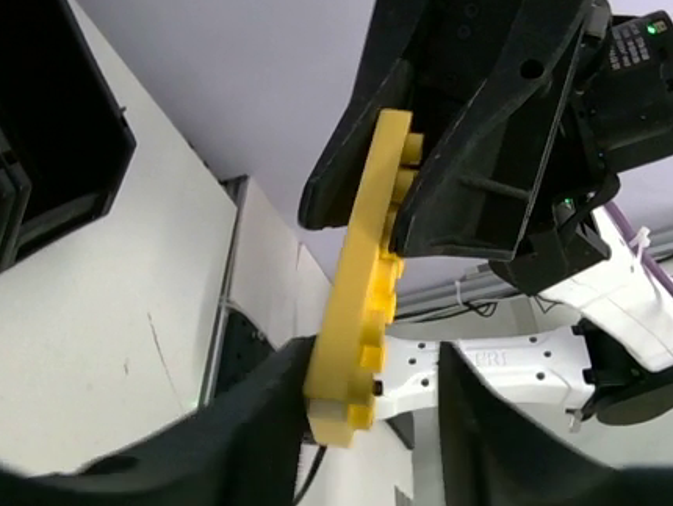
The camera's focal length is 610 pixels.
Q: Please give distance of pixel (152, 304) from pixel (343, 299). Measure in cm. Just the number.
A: 42.7
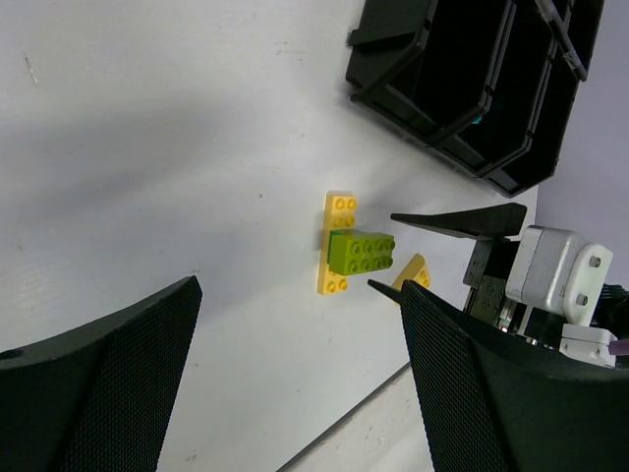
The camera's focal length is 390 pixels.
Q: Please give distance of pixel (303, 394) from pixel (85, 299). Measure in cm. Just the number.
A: 23.5
